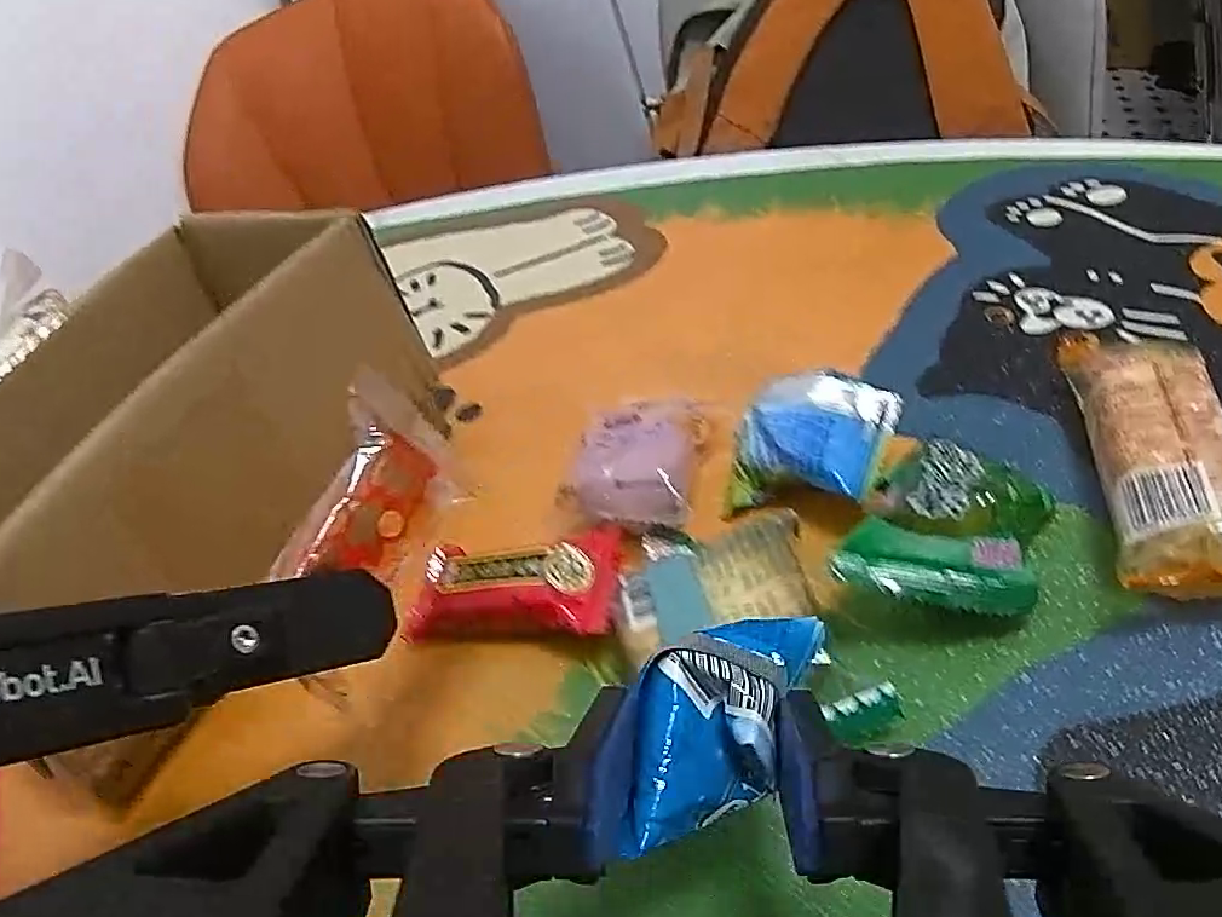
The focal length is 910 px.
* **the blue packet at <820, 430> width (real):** 4.8 cm.
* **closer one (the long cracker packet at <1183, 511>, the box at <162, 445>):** The long cracker packet.
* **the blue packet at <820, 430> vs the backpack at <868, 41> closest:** The blue packet.
